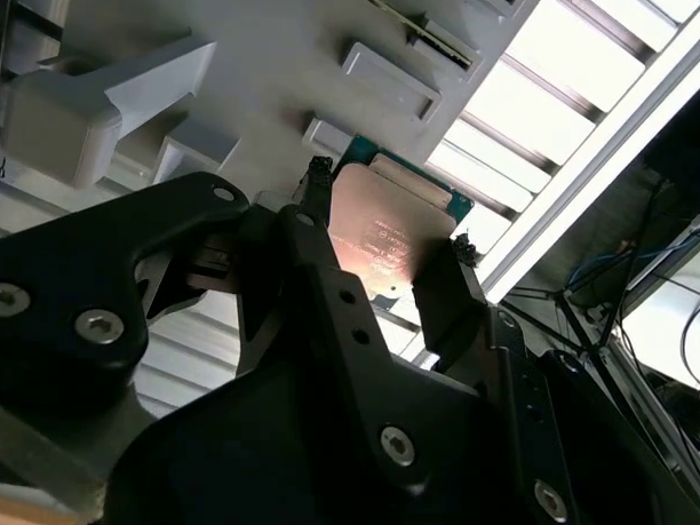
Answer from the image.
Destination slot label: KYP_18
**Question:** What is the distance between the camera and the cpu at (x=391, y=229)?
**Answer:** In this image, the depth of the cpu at (x=391, y=229) is roughly 14.7 cm.

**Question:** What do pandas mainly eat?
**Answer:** Giant pandas mainly eat bamboo.

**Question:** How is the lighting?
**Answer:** Uneven, with bright glare on the right.

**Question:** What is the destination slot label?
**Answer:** The destination slot label is KYP_18.

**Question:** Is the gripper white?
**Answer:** No, it's black.

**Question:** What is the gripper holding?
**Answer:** It is holding a computer processor with a metal lid.

